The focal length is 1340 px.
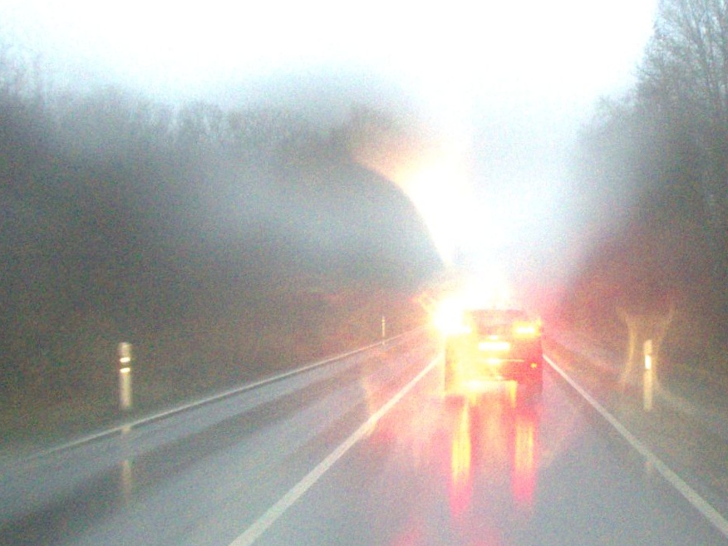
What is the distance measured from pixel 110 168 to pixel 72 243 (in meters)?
7.42

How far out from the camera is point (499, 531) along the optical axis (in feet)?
73.2

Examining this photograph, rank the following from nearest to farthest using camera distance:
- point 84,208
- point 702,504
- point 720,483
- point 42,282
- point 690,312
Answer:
point 702,504 < point 720,483 < point 690,312 < point 42,282 < point 84,208

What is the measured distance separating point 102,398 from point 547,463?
7.29m

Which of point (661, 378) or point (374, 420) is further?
point (661, 378)

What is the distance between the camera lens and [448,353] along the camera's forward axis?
74.5 ft

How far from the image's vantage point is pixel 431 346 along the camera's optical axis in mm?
22587

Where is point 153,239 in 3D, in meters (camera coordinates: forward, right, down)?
(42.65, -6.43, -0.97)

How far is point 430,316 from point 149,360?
4658 mm

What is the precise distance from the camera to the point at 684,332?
20.7 meters

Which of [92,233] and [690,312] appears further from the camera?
[92,233]

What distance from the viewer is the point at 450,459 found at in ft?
73.8

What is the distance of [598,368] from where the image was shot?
20.8m

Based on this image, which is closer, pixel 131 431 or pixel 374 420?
pixel 374 420

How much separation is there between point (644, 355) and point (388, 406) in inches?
162

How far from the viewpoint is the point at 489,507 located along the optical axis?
22353 millimetres

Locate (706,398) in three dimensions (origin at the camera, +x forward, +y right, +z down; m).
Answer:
(20.48, 5.33, 1.86)

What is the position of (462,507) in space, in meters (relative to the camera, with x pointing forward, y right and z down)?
(22.45, 1.65, 3.76)

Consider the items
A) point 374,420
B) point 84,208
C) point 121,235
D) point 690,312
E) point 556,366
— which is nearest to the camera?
point 374,420

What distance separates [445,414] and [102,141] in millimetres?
26157

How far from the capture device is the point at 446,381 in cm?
2264

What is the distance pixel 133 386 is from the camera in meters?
21.4

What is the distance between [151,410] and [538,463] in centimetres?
637
